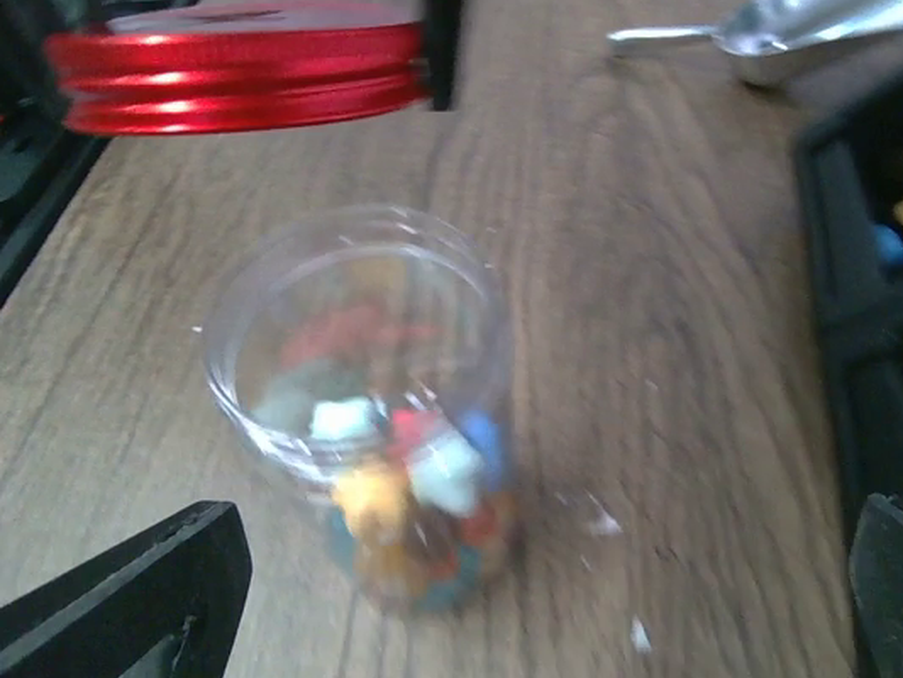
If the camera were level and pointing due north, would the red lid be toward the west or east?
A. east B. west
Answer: B
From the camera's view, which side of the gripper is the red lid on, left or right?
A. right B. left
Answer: B
